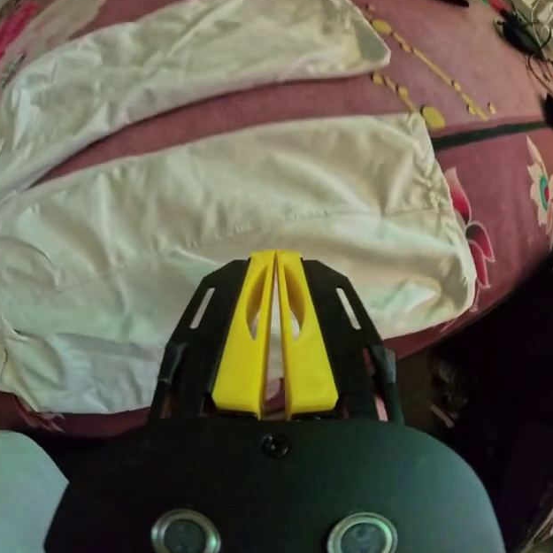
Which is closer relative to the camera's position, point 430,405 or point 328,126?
point 328,126

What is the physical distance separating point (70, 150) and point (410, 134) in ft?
1.379

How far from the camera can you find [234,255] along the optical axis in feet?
0.778

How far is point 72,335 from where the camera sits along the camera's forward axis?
23.5 cm

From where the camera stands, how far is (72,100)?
0.225 m

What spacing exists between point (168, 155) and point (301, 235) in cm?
16.9

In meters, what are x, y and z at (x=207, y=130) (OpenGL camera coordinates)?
(-0.080, 0.166, -0.246)

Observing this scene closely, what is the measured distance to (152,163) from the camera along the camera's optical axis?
233 millimetres

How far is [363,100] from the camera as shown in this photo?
0.250 m

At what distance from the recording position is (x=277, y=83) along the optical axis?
0.810 feet

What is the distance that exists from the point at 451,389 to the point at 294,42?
139.1 cm

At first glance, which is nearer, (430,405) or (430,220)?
(430,220)

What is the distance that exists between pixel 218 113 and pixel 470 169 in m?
0.339

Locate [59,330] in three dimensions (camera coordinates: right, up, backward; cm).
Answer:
(-26.6, -7.3, -23.3)

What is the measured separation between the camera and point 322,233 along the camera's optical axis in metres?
0.234

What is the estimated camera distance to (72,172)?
0.237 meters

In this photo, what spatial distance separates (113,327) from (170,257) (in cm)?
10.7

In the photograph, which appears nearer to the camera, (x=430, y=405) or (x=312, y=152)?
(x=312, y=152)

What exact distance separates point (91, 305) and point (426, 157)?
1.394 ft

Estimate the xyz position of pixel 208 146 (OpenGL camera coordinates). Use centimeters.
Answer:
(-7.3, 13.7, -23.3)

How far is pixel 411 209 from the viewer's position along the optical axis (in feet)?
0.815
